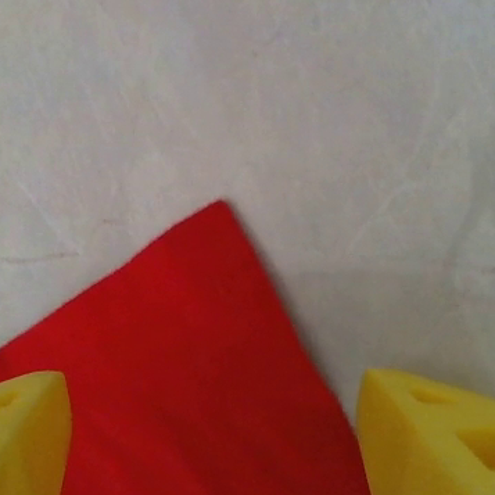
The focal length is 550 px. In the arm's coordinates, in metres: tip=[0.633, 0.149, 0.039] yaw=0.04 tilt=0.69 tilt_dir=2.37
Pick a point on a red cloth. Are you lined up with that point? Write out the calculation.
Red cloth: at (207, 419)
Going straight down, the gripper lands at: (254, 371)
Error right in the picture ≈ -0.011 m
Error up in the picture ≈ -0.012 m
Picture right, in the arm's axes = (cos(yaw), sin(yaw)) = (cos(0.04), sin(0.04)) = (0.999, 0.040)
Picture up, in the arm's axes = (-sin(yaw), cos(yaw)) = (-0.040, 0.999)
Move = error right * picture right + error up * picture up = -0.011 * (0.999, 0.040) + (-0.012) * (-0.040, 0.999) = (-0.011, -0.012) m
New position = tip + move = (0.633, 0.149) + (-0.011, -0.012) = (0.622, 0.137) m
Length of the move = sqrt((-0.011)^2 + (-0.012)^2) = 0.016 m
Lined up (within 0.02 m)? 0.016 < 0.02, so yes
